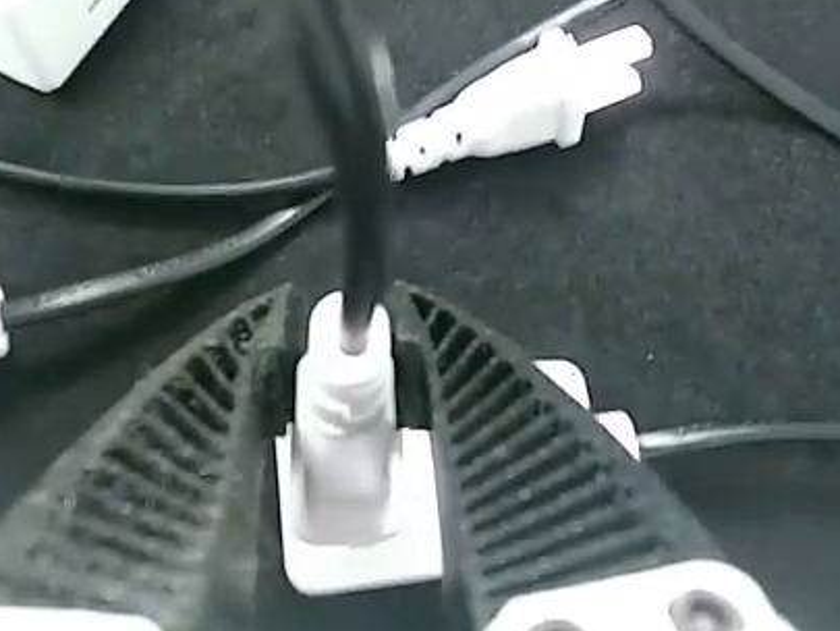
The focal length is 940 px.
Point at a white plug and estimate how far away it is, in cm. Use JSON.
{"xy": [341, 405], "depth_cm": 11.3}
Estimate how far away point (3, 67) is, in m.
0.17
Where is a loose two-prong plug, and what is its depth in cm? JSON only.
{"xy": [519, 104], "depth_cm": 17.0}
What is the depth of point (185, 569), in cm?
8.2
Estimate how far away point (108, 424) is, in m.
0.10
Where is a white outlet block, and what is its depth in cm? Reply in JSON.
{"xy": [364, 540], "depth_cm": 12.7}
